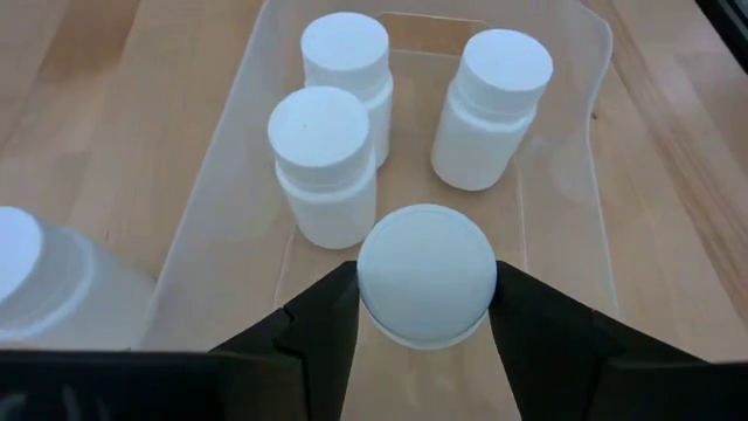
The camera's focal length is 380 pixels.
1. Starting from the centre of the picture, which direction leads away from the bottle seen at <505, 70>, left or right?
left
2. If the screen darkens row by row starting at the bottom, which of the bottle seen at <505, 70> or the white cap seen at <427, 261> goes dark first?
the white cap
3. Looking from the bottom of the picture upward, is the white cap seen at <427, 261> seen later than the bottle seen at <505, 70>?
no
